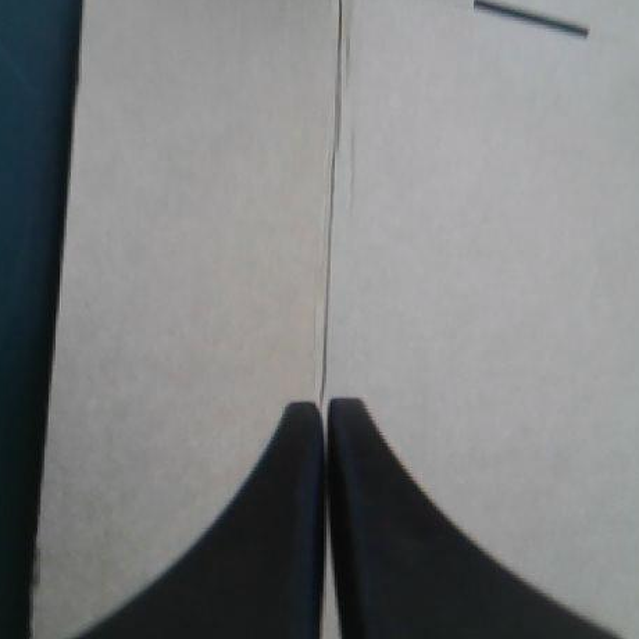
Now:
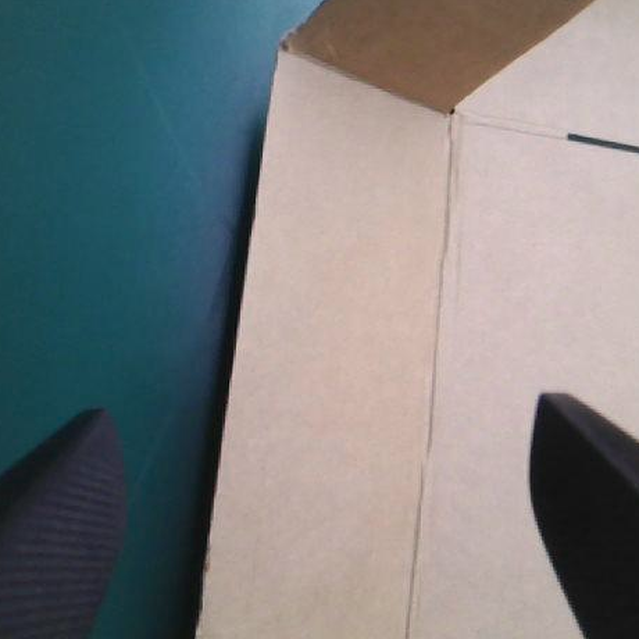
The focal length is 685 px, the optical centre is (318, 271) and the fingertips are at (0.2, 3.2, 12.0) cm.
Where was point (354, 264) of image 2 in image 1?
[224, 159]
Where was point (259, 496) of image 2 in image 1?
[106, 475]
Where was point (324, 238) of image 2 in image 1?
[181, 120]
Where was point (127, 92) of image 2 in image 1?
out of view
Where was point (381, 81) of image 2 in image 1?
out of view
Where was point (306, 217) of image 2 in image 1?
[155, 88]
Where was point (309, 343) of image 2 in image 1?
[166, 267]
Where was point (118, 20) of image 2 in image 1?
out of view
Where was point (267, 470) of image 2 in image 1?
[115, 439]
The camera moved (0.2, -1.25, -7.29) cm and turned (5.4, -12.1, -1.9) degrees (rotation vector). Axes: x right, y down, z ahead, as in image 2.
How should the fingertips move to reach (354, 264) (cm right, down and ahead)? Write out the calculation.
Same point in image 1: (224, 159)
Lens distortion: small
With the camera's turn undone = (224, 159) rotated by (-5.4, 12.1, 1.9) degrees = (372, 225)
Parallax in y = 225 - 264 = -39 px
Pixels from centre = 225 - 271 = -46 px
Depth = (focal length * move down - pixels from centre * move ahead) / parallax = (685 * (-1.25) - (-46) * (-7.29)) / (-39) = (-856.25 - 335.34) / (-39) = -1191.59 / (-39) = 30.6 cm
Right of the camera = (x - centre x) * depth / focal length = (354 - 318) * 30.6 / 685 = 1.6 cm
Down from the camera = (y - centre y) * depth / focal length = (264 - 271) * 30.6 / 685 = -0.3 cm
From the fingertips = (right, down, depth) - fingertips = (1.6, -0.3, 30.6) - (0.2, 3.2, 12.0) = (1.4, -3.5, 18.6) cm
Between the fingers? no
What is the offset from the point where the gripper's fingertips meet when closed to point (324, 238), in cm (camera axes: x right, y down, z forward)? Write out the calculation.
Same point in image 1: (181, 120)
Lens distortion: small
With the camera's turn undone = (181, 120) rotated by (-5.4, 12.1, 1.9) degrees = (332, 187)
Parallax in y = 187 - 238 = -51 px
Pixels from centre = 187 - 271 = -84 px
Depth = (focal length * move down - pixels from centre * move ahead) / parallax = (685 * (-1.25) - (-84) * (-7.29)) / (-51) = (-856.25 - 612.36) / (-51) = -1468.61 / (-51) = 28.8 cm
Right of the camera = (x - centre x) * depth / focal length = (324 - 318) * 28.8 / 685 = 0.3 cm
Down from the camera = (y - centre y) * depth / focal length = (238 - 271) * 28.8 / 685 = -1.4 cm
From the fingertips = (right, down, depth) - fingertips = (0.3, -1.4, 28.8) - (0.2, 3.2, 12.0) = (0.1, -4.6, 16.8) cm
Between the fingers? no
